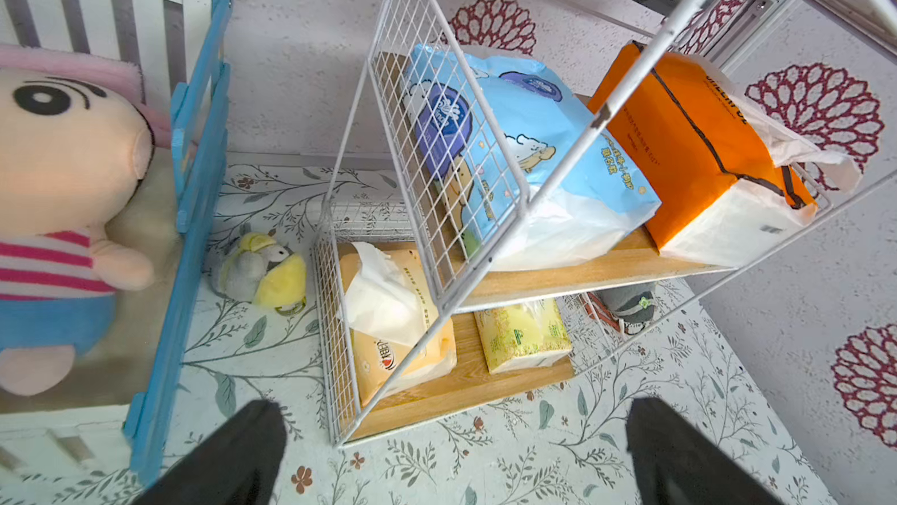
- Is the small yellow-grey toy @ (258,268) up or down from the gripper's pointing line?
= down
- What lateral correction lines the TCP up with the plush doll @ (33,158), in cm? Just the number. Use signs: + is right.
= -23.5
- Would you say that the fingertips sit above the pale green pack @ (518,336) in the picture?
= no
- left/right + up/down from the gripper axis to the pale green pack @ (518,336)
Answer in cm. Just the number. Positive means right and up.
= (5.7, -22.2)
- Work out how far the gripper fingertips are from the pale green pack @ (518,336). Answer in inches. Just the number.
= 13.2
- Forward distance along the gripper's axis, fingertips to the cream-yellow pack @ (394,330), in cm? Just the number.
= 19.8
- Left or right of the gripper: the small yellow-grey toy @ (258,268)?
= left
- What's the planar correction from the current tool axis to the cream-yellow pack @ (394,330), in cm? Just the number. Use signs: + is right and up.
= (-6.4, -16.6)
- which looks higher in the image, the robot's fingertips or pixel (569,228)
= pixel (569,228)
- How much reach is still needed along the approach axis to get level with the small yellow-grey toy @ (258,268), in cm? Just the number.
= 21.9
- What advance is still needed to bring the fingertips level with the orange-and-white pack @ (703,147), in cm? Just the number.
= 17.2
